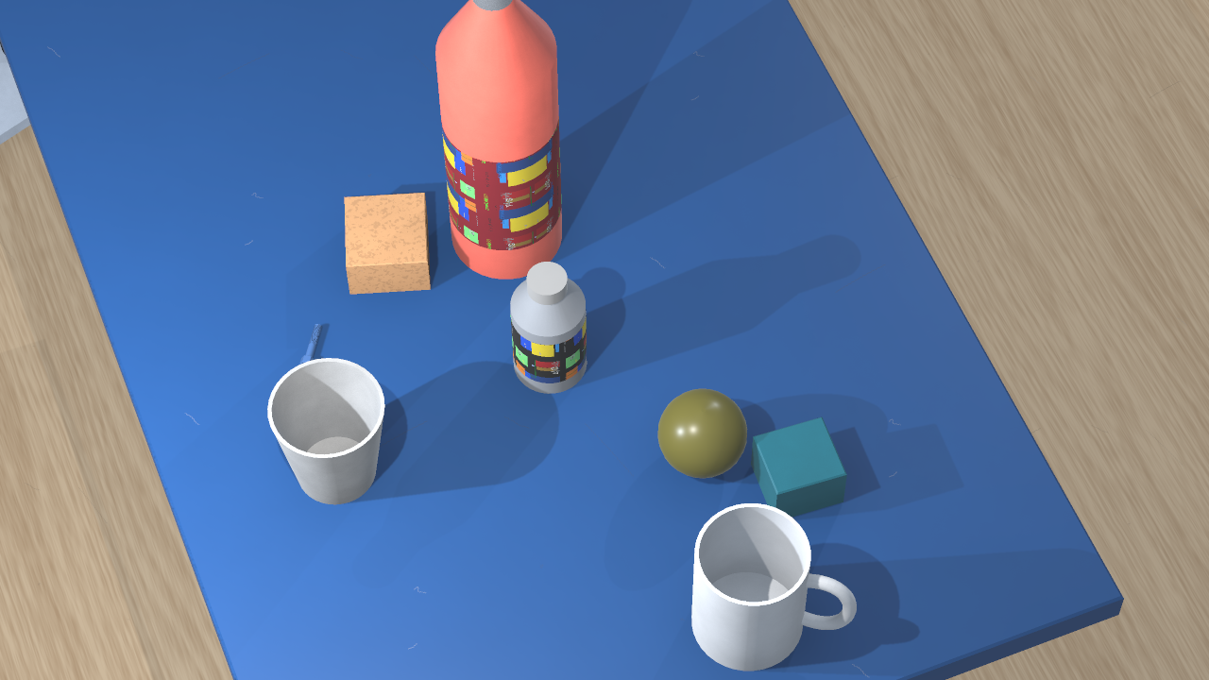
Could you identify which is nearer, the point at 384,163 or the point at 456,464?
the point at 456,464

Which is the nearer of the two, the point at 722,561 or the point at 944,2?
the point at 722,561

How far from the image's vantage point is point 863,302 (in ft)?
7.295

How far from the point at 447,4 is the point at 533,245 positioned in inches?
11.22

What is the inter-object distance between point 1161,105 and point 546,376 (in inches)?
52.79

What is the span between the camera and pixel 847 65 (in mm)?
3307

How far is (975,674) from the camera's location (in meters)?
2.884

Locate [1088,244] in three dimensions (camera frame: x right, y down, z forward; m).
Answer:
(0.539, -0.107, 3.169)

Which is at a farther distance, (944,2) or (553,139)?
(944,2)

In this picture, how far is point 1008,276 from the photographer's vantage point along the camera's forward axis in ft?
10.323

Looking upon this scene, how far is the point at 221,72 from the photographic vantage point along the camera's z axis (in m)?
2.349

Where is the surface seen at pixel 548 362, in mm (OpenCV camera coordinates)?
(-42, 17, 2142)

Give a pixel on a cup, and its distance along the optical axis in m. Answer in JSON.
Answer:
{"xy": [329, 427], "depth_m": 2.146}

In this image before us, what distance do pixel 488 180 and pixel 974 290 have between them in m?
1.125

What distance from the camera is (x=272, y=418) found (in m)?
2.063

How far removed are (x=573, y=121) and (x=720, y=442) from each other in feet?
1.179

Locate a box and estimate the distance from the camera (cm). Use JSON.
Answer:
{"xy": [386, 243], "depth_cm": 220.8}

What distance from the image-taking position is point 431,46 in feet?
7.752

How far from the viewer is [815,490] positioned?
2096mm
